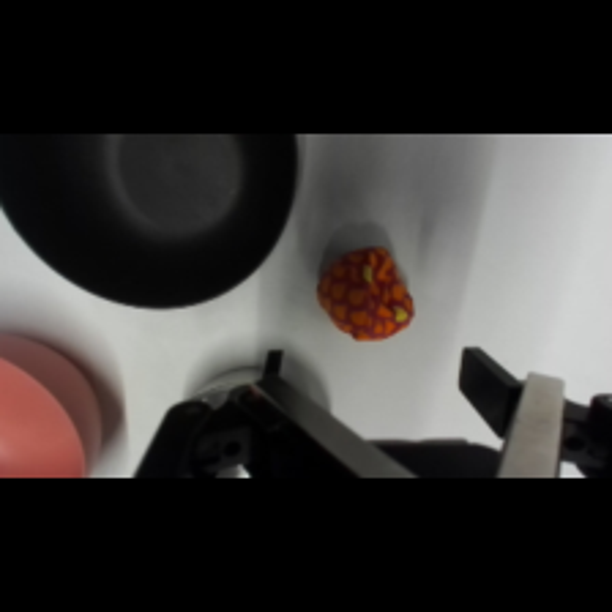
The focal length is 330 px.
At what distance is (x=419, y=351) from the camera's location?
0.276 metres

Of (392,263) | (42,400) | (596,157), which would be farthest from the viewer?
(42,400)

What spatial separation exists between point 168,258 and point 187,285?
3.6 cm

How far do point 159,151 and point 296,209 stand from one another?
0.336 ft

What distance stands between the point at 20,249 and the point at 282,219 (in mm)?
215

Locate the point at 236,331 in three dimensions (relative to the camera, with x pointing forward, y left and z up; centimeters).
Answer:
(27.1, 5.8, -1.8)

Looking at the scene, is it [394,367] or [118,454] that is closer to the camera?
[394,367]

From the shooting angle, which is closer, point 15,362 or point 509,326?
point 15,362

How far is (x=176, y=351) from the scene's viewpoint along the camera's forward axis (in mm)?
276

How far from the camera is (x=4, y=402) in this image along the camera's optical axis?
0.286 m

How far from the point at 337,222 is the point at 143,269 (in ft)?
0.463

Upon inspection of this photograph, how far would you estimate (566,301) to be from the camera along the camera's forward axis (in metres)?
0.264

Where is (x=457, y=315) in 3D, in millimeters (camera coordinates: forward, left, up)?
(267, -122, -4)

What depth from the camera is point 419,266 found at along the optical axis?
0.839 ft

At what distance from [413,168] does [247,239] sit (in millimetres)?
129

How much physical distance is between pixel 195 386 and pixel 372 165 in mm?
228

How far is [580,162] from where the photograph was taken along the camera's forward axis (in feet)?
0.771

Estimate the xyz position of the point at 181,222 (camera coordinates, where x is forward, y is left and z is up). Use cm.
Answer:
(24.3, 9.2, 6.5)

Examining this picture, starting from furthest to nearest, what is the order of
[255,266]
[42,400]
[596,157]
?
[42,400] > [596,157] > [255,266]

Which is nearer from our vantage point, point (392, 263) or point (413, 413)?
point (392, 263)

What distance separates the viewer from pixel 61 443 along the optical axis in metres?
0.298

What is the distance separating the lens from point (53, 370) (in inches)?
9.41

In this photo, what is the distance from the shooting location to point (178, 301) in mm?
206
